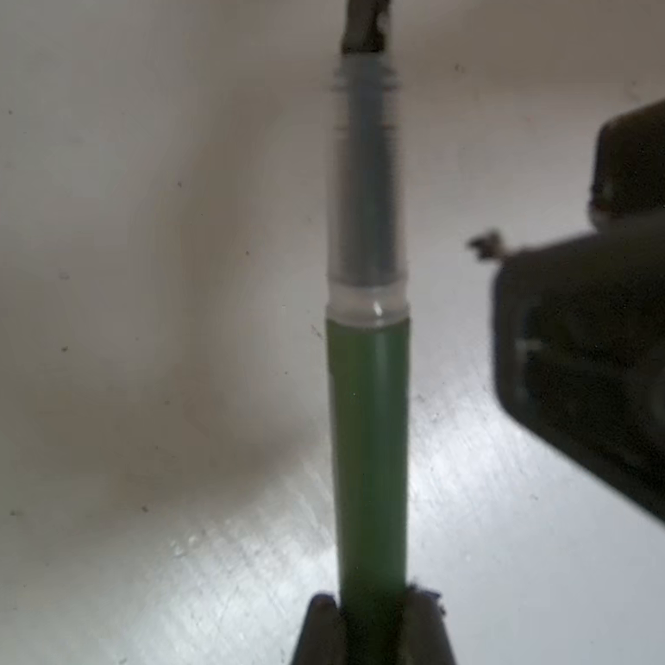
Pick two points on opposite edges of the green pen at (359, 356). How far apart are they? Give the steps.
Real span ≈ 1.1 cm
Endpoints: (328, 356), (408, 356)
Apparent span = 408 - 328 = 80 px
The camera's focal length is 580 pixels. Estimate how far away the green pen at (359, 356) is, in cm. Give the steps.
Distance = focal length · real span / apparent span = 580 · 1.1 / 80 = 8.0 cm
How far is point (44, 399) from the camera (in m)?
0.120
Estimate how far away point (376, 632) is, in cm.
8.4
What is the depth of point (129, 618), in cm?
12.9
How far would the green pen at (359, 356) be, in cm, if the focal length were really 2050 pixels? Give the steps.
Distance = focal length · real span / apparent span = 2050 · 1.1 / 80 = 28.2 cm
